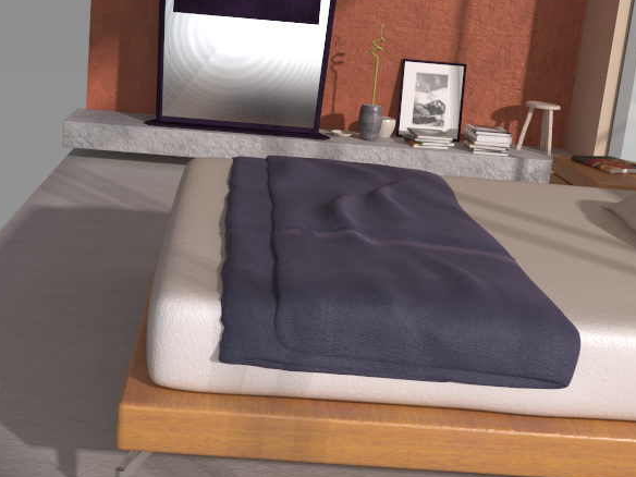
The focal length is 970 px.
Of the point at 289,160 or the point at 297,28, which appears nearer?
the point at 289,160

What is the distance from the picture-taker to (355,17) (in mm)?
6783

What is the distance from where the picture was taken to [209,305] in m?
2.37

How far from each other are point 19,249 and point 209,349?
7.58 ft

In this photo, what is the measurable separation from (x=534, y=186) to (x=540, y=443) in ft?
6.04

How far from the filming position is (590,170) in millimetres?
4656

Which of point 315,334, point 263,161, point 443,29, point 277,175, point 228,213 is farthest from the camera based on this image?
point 443,29

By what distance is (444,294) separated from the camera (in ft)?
8.15

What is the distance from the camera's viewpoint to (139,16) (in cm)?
666

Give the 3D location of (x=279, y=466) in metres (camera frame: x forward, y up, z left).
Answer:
(2.76, -0.64, 0.11)

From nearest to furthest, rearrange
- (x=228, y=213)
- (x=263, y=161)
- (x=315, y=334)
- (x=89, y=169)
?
1. (x=315, y=334)
2. (x=228, y=213)
3. (x=263, y=161)
4. (x=89, y=169)

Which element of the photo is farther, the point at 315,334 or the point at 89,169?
the point at 89,169

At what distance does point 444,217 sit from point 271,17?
3.37 m

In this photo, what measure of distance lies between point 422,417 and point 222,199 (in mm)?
1216

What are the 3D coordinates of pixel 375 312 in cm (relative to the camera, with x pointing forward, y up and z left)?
(237, -18, -14)

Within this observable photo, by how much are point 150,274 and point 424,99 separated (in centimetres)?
327

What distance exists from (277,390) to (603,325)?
2.77 feet

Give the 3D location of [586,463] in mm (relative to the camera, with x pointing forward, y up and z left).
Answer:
(2484, -561, -670)

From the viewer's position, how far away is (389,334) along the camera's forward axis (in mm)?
2373

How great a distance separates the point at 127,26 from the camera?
6.67 meters

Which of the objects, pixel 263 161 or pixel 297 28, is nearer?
pixel 263 161

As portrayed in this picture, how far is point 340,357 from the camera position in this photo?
239 centimetres

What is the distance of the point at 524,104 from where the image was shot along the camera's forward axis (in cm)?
705
